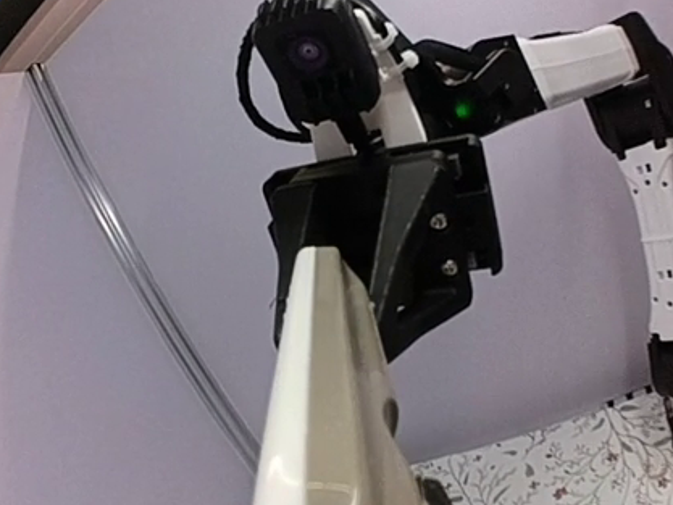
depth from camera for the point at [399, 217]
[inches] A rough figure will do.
About 8 in.
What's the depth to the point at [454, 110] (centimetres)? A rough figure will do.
About 32 cm.
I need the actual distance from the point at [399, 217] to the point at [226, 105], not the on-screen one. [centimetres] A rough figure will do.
About 68 cm.
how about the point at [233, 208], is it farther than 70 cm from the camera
Yes.
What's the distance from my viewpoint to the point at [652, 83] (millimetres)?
About 425 mm.
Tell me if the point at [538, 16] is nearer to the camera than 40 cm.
No.
